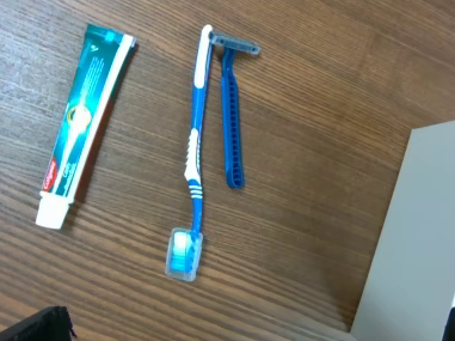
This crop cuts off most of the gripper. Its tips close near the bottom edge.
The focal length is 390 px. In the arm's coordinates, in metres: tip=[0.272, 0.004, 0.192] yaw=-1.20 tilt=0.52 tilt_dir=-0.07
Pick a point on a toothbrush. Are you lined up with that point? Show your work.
Toothbrush: at (185, 241)
Spot straight below the gripper: (196, 237)
Offset right in the image ≈ -0.007 m
Offset up in the image ≈ -0.002 m
Image right, in the arm's axes = (cos(yaw), sin(yaw)) = (cos(-1.20), sin(-1.20)) = (0.362, -0.932)
Image up, in the arm's axes = (-sin(yaw), cos(yaw)) = (0.932, 0.362)
Move = offset right × image right + offset up × image up = -0.007 × (0.362, -0.932) + (-0.002) × (0.932, 0.362) = (-0.004, 0.006) m
Target = tip + move = (0.272, 0.004) + (-0.004, 0.006) = (0.268, 0.010) m
Distance to move = √((-0.004)² + 0.006²) = 0.007 m
Lined up (within 0.02 m)? 0.007 < 0.02, so yes
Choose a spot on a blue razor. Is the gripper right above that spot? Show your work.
Blue razor: at (237, 44)
Spot straight below the gripper: (196, 237)
Offset right in the image ≈ 0.029 m
Offset up in the image ≈ 0.144 m
Image right, in the arm's axes = (cos(yaw), sin(yaw)) = (cos(-1.20), sin(-1.20)) = (0.362, -0.932)
Image up, in the arm's axes = (-sin(yaw), cos(yaw)) = (0.932, 0.362)
Move = offset right × image right + offset up × image up = 0.029 × (0.362, -0.932) + 0.144 × (0.932, 0.362) = (0.145, 0.025) m
Target = tip + move = (0.272, 0.004) + (0.145, 0.025) = (0.417, 0.029) m
Distance to move = √(0.145² + 0.025²) = 0.147 m
Lined up (within 0.02 m)? 0.147 ≥ 0.02, so no
